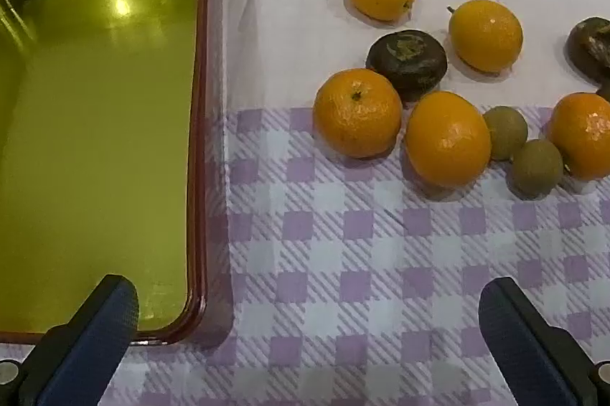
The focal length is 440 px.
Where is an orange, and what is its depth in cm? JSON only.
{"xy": [447, 133], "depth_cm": 16.8}
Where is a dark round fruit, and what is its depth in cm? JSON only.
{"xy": [411, 59], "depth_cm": 19.6}
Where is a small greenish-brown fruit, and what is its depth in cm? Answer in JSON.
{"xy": [507, 124], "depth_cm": 18.1}
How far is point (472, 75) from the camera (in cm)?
21.8
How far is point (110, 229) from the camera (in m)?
0.185
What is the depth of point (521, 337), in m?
0.082
